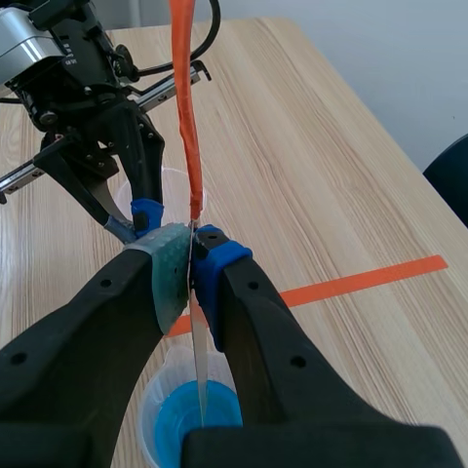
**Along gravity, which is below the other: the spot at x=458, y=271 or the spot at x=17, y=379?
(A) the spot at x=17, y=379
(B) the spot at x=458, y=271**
B

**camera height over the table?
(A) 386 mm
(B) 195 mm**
A

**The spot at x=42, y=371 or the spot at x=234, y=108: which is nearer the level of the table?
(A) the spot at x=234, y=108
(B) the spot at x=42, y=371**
A

